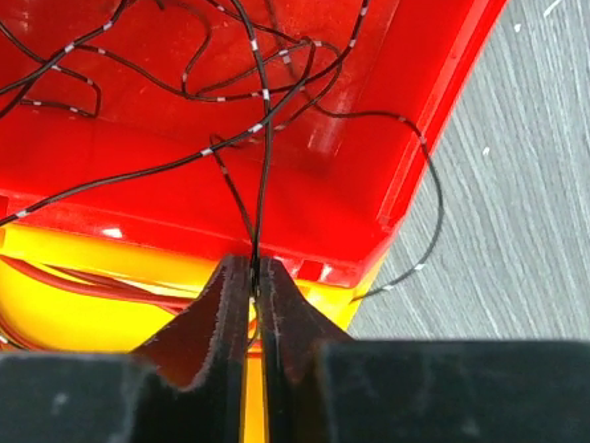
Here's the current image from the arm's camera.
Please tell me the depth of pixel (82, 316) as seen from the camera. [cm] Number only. 23.0
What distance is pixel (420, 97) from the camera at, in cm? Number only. 18.2
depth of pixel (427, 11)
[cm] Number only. 18.6
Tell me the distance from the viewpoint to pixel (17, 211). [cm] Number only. 13.9
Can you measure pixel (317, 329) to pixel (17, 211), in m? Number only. 0.095
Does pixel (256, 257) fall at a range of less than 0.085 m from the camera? no
